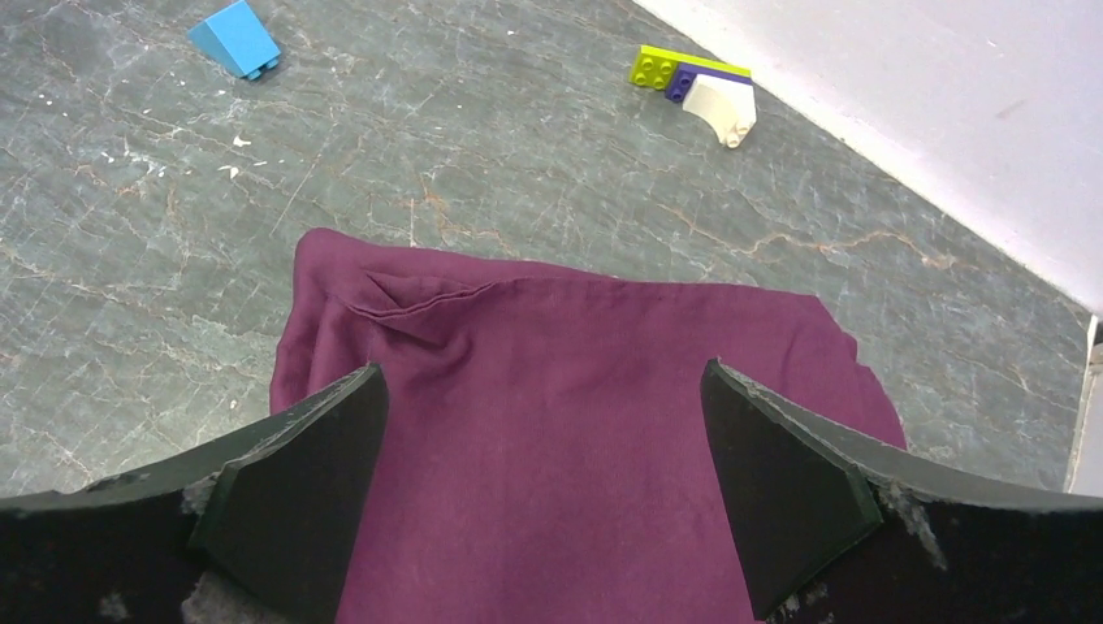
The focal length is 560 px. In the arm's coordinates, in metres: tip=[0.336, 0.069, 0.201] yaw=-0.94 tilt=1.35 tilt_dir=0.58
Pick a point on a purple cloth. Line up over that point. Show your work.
Purple cloth: at (545, 519)
Where the gripper would land: (484, 470)
Offset right in the picture ≈ 0.030 m
Offset up in the picture ≈ -0.022 m
Picture right, in the arm's axes = (cos(yaw), sin(yaw)) = (cos(-0.94), sin(-0.94)) = (0.590, -0.808)
Picture up, in the arm's axes = (-sin(yaw), cos(yaw)) = (0.808, 0.590)
Move = offset right × picture right + offset up × picture up = 0.030 × (0.590, -0.808) + (-0.022) × (0.808, 0.590) = (0.000, -0.037) m
New position = tip + move = (0.336, 0.069) + (0.000, -0.037) = (0.336, 0.032) m
Length of the move = √(0.000² + (-0.037)²) = 0.037 m
Lined up to begin with (within 0.02 m)? 0.037 ≥ 0.02, so no
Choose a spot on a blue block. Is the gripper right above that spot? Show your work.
Blue block: at (232, 38)
Where the gripper would land: (484, 470)
Offset right in the picture ≈ -0.182 m
Offset up in the picture ≈ 0.284 m
Picture right, in the arm's axes = (cos(yaw), sin(yaw)) = (cos(-0.94), sin(-0.94)) = (0.590, -0.808)
Picture up, in the arm's axes = (-sin(yaw), cos(yaw)) = (0.808, 0.590)
Move = offset right × picture right + offset up × picture up = -0.182 × (0.590, -0.808) + 0.284 × (0.808, 0.590) = (0.122, 0.315) m
New position = tip + move = (0.336, 0.069) + (0.122, 0.315) = (0.458, 0.384) m
Length of the move = √(0.122² + 0.315²) = 0.338 m
Lined up (within 0.02 m)? 0.338 ≥ 0.02, so no
